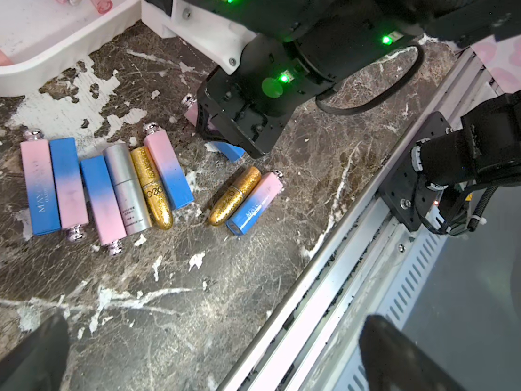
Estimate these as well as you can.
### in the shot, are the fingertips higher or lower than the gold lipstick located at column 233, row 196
lower

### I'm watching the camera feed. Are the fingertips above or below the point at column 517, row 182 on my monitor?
below

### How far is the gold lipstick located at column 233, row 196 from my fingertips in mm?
219

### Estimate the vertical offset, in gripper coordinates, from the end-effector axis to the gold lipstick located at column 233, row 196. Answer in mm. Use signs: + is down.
91

